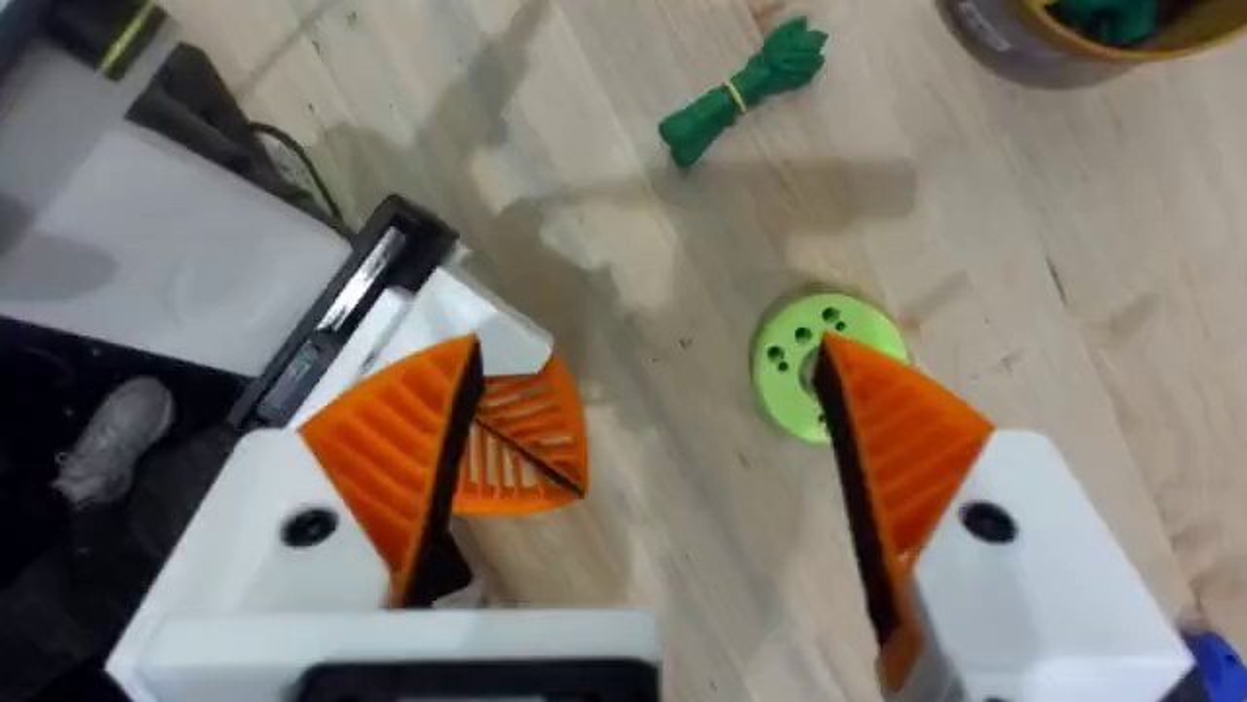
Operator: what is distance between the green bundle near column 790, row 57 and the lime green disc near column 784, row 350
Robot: 6.3in
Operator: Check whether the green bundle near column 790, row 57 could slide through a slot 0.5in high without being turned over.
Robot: no
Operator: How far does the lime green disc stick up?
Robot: 0.8in
